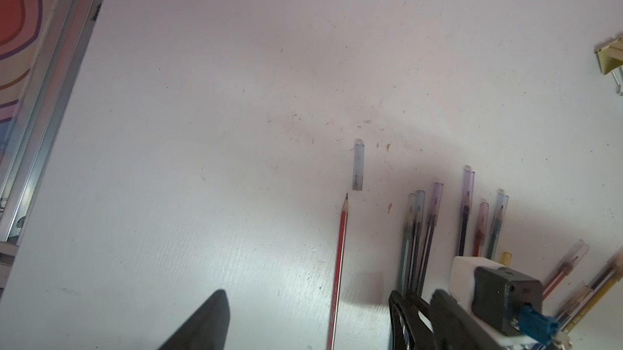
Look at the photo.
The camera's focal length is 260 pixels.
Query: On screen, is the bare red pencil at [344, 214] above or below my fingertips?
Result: Above
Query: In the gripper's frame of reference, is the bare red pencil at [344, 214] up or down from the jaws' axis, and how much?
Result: 8.6cm down
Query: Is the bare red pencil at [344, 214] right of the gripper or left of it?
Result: Right
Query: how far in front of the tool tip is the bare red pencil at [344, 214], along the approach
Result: 16.1cm
